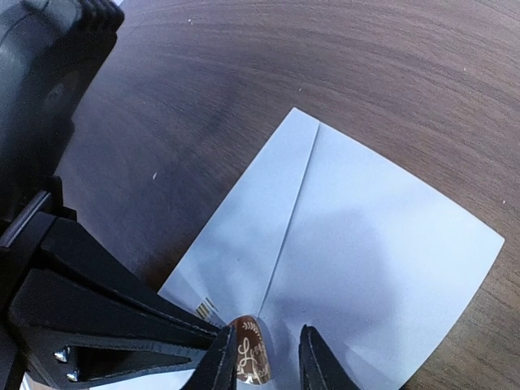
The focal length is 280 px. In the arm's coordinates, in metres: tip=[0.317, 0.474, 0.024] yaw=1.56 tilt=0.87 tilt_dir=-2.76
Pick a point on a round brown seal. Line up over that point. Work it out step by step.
Round brown seal: at (249, 353)
Going straight down, the gripper lands at: (277, 337)
Offset right in the picture ≈ -0.009 m
Offset up in the picture ≈ -0.007 m
Picture right, in the arm's axes = (cos(yaw), sin(yaw)) = (cos(1.56), sin(1.56)) = (0.011, 1.000)
Picture up, in the arm's axes = (-sin(yaw), cos(yaw)) = (-1.000, 0.011)
Move = offset right * picture right + offset up * picture up = -0.009 * (0.011, 1.000) + (-0.007) * (-1.000, 0.011) = (0.007, -0.009) m
Goal = tip + move = (0.317, 0.474) + (0.007, -0.009) = (0.324, 0.465) m
Distance to move = sqrt(0.007^2 + (-0.009)^2) = 0.011 m
Lined up before moving (within 0.02 m)? 0.011 < 0.02, so yes
